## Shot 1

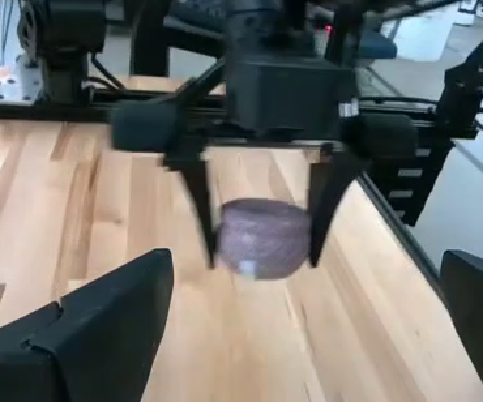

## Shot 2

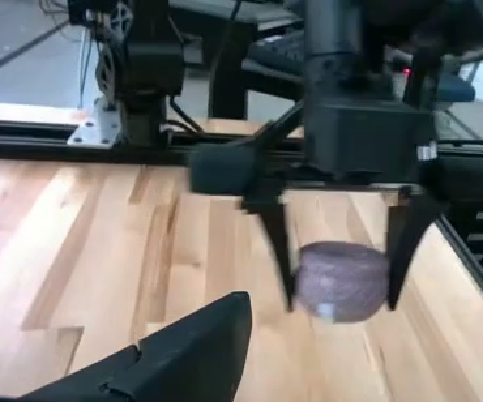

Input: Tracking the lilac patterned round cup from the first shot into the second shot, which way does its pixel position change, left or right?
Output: Right.
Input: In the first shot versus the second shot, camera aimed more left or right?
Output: Right.
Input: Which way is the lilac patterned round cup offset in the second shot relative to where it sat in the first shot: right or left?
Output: Right.
